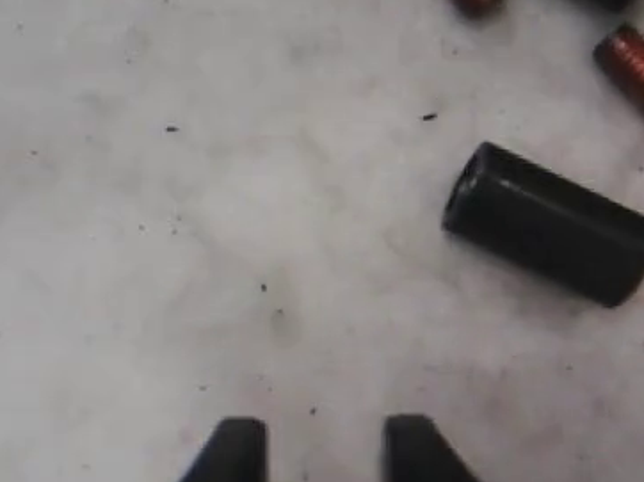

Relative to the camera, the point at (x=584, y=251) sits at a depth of 6 inches.
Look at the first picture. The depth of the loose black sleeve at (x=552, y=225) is 6 inches.
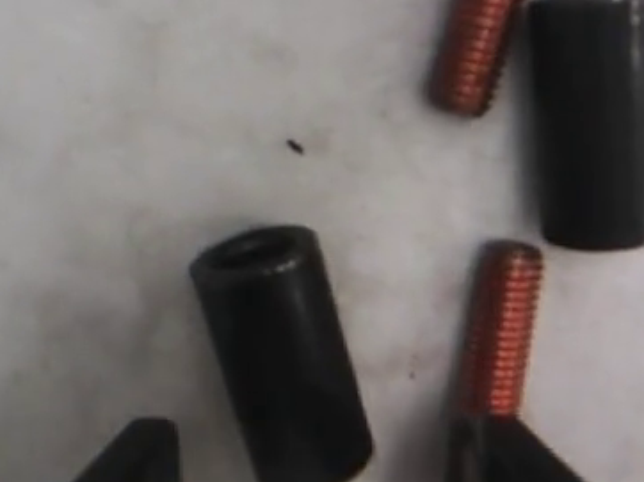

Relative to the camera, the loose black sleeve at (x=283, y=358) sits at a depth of 5 inches.
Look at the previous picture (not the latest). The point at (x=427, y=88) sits 6 inches from the camera.
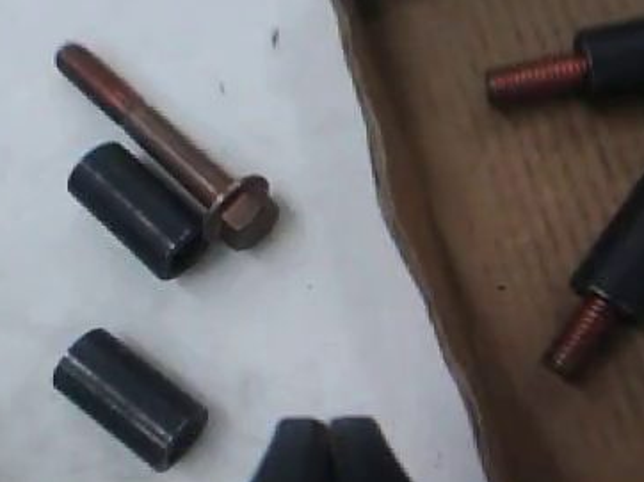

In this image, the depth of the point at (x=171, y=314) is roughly 9 inches.
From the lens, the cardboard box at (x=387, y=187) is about 8 inches away.
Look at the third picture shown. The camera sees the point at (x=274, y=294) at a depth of 9 inches.
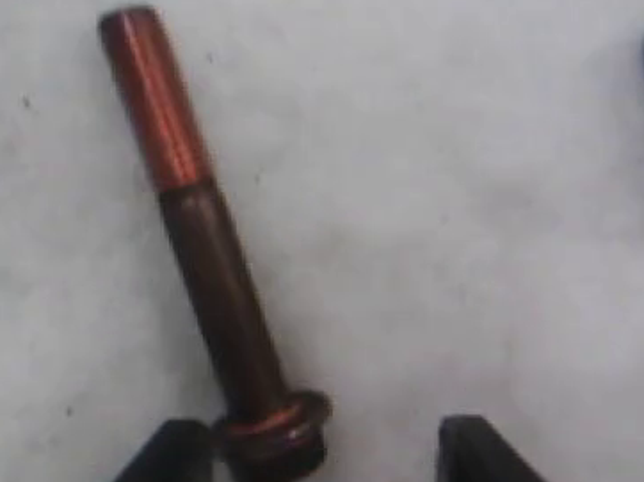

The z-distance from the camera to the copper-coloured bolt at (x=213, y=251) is 5 inches.
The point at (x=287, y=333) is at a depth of 5 inches.
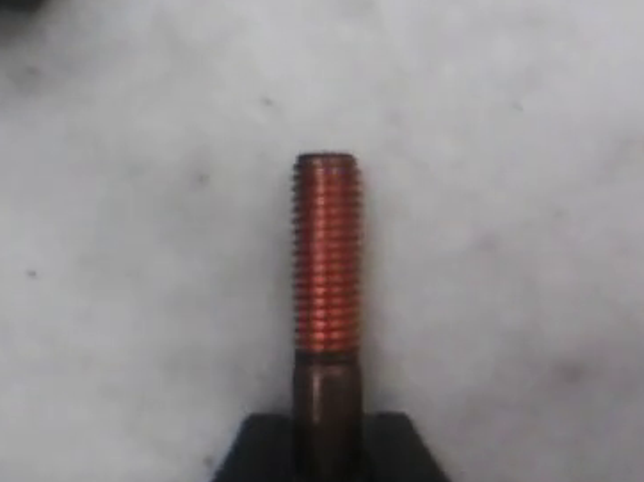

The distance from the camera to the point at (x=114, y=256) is 5 inches.
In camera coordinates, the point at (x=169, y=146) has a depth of 5 inches.
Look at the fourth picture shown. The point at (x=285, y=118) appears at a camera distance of 5 inches.
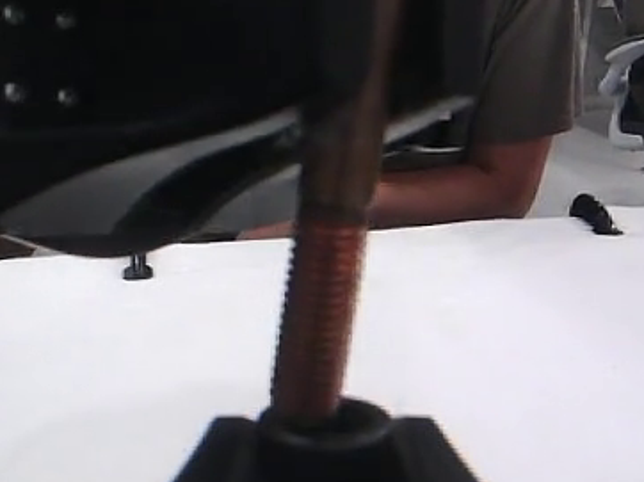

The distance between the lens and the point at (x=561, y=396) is 20 inches.
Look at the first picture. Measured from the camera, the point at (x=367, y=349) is 6 inches away.
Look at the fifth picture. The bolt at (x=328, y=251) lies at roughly 4 inches from the camera.
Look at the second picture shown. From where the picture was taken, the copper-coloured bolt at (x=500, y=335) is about 5 inches away.
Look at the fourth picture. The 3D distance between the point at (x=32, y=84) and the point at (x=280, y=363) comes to 2 inches.
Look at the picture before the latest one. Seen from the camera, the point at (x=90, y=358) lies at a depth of 5 inches.
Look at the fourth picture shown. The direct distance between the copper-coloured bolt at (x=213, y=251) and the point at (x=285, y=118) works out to 1 inch.
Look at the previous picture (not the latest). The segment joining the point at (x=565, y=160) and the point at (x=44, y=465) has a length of 3 inches.
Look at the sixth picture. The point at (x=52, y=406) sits 19 inches from the camera.
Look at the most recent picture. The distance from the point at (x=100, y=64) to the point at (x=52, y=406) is 16 inches.
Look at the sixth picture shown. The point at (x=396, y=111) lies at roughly 4 inches from the camera.
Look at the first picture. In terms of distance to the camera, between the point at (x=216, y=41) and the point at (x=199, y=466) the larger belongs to the point at (x=216, y=41).
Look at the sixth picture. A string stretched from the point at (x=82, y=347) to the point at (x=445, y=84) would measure 19 inches.
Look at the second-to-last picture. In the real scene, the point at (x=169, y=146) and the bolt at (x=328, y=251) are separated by 1 inch, point to point.
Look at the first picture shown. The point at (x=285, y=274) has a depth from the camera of 6 inches.
